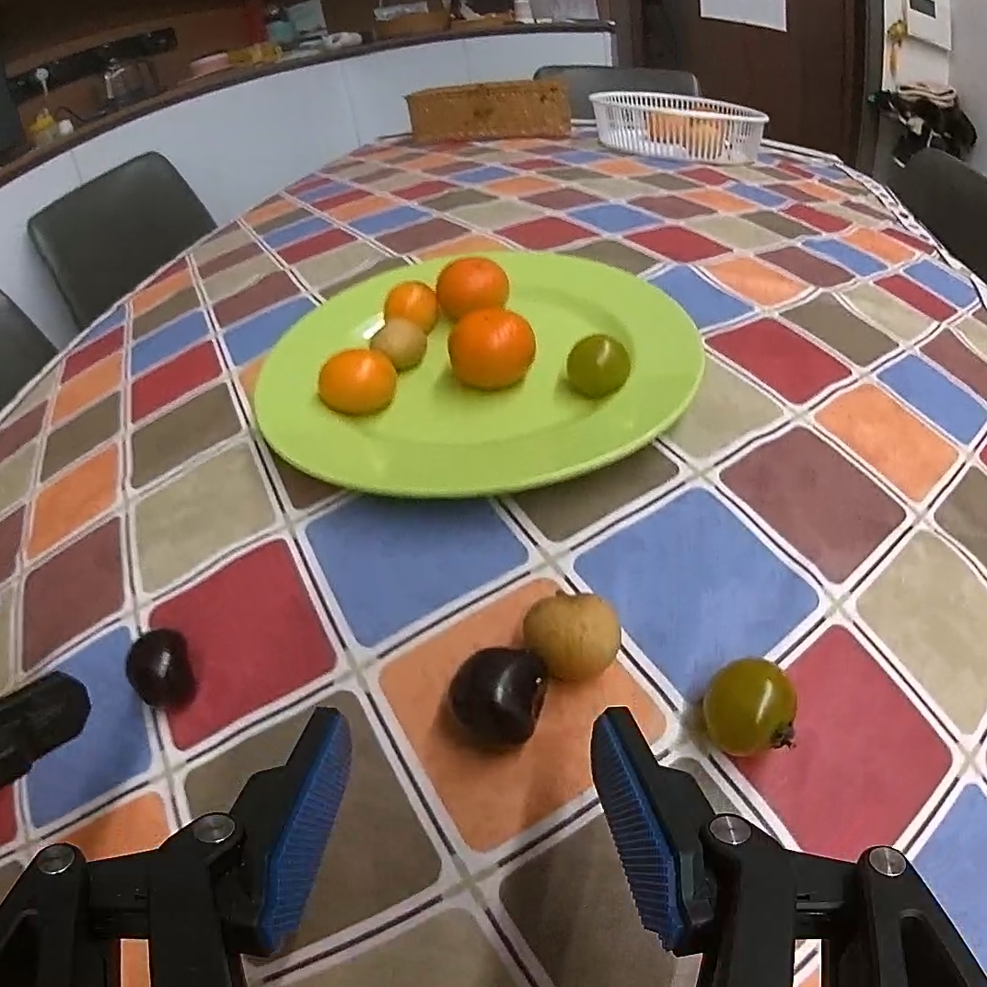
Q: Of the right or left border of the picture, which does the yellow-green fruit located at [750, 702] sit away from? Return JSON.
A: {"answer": "left"}
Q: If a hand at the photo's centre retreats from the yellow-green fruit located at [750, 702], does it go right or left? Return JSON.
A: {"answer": "left"}
